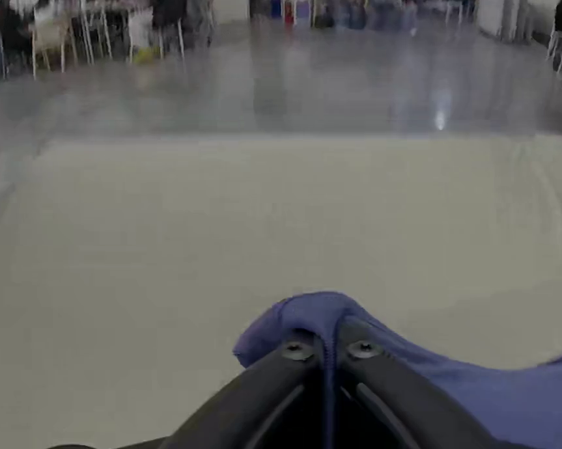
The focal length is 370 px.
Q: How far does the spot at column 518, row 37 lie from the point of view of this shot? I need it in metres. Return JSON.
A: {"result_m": 4.954}
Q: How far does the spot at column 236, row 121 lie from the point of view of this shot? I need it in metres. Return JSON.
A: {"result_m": 2.548}
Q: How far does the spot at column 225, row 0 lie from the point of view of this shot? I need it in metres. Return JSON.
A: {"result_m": 5.784}
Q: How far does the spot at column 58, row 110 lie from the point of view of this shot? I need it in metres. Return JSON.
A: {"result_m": 2.958}
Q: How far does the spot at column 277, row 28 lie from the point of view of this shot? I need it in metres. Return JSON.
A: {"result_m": 5.444}
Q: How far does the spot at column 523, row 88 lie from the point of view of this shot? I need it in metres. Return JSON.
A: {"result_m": 3.154}
